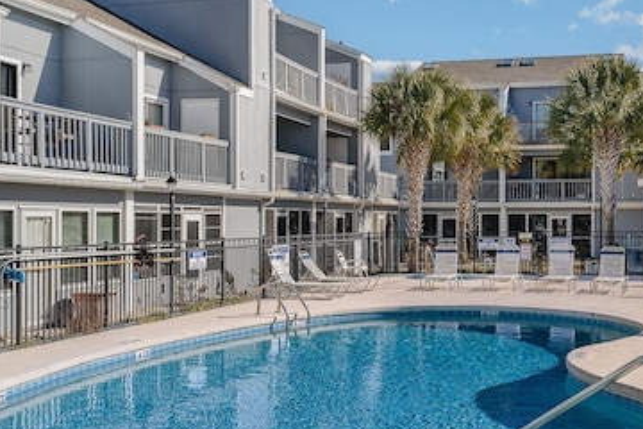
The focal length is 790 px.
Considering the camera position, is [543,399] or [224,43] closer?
[543,399]

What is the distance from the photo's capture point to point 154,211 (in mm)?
18426

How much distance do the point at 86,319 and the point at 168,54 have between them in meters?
8.12

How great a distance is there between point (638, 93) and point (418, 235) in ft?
28.9

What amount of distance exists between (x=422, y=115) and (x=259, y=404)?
16.5m

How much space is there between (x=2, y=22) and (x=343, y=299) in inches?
365

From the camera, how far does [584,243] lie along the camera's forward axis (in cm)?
3194

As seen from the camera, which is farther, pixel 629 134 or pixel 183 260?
pixel 629 134

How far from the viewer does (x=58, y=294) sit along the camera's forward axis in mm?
14017

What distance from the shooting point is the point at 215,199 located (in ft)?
67.7

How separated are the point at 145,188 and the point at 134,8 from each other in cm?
775

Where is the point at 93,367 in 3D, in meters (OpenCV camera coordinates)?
(-3.21, 2.17, 11.61)

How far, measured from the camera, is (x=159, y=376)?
11.7m

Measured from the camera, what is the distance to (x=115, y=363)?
12.0 m

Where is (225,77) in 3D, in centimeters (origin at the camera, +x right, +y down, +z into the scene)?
(-239, -346, 2047)

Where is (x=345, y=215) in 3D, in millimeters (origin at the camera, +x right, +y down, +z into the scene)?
(914, 35, 29328)

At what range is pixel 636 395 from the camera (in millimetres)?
8496

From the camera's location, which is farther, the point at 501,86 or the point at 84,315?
the point at 501,86

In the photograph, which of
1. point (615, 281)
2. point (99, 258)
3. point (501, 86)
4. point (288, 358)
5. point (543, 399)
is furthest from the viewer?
point (501, 86)

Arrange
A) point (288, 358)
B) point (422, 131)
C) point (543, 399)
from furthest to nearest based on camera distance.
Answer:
point (422, 131)
point (288, 358)
point (543, 399)

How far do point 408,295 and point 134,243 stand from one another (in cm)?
718

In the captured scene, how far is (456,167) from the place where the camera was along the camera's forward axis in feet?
92.7

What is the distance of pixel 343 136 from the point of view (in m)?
29.7
